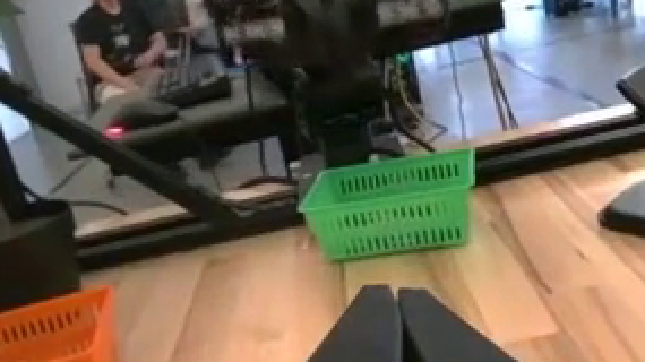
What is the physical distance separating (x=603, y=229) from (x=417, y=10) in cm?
23.4

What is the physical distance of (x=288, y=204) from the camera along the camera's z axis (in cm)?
77.4

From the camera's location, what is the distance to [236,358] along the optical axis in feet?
1.741

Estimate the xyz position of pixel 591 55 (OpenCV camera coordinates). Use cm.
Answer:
(164.9, -76.7, 448.7)

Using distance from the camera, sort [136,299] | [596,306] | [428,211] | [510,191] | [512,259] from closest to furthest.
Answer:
[596,306], [512,259], [428,211], [136,299], [510,191]

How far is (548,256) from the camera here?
1.881 feet

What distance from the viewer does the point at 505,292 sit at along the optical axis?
533mm

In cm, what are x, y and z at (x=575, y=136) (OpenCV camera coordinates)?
(27.9, -4.8, 80.6)

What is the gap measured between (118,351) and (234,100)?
0.651 meters

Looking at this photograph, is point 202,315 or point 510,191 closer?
point 202,315

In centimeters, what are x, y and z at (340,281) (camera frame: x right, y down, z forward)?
(1.5, 8.5, 61.8)

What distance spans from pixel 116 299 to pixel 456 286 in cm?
32.3

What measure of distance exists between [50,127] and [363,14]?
1.229 feet

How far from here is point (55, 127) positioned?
0.758 m

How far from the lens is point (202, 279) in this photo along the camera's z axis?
2.255ft

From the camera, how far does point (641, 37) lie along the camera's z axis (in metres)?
4.743

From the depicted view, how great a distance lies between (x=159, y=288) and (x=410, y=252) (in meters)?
0.238

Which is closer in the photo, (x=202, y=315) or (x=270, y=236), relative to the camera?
(x=202, y=315)

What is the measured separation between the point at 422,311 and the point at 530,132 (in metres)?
0.766

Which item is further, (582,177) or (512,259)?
(582,177)

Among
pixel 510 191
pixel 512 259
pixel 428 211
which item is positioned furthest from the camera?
pixel 510 191

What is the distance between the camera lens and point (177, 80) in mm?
1292

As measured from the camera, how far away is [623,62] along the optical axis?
4196 millimetres
